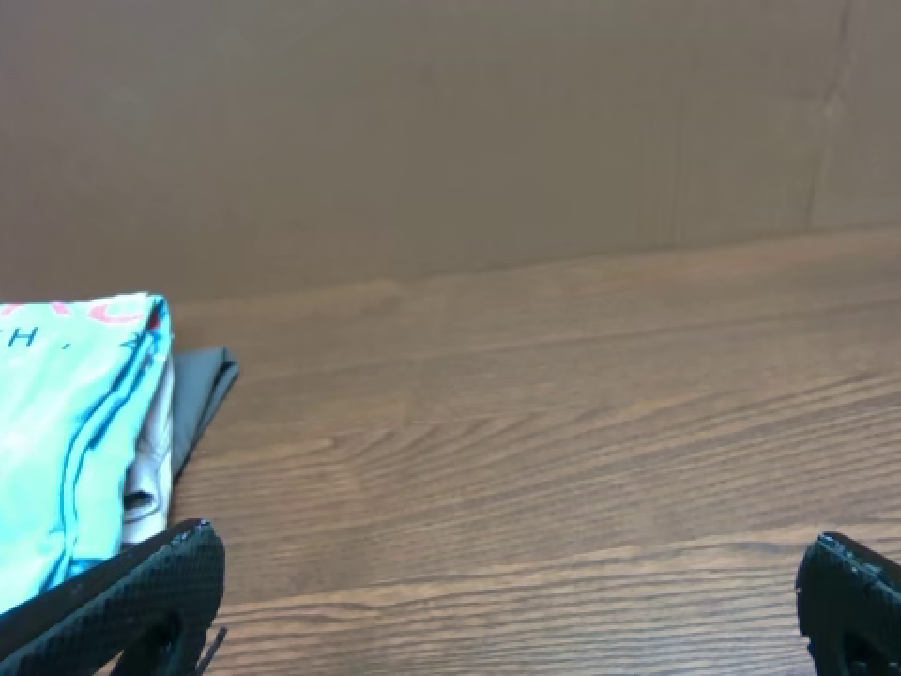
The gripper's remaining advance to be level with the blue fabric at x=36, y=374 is 21.5 centimeters.
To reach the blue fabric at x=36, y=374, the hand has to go left.
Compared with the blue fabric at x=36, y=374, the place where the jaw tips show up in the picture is lower.
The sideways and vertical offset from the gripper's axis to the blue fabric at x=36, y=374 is 26.1 centimeters to the left and 8.9 centimeters down.
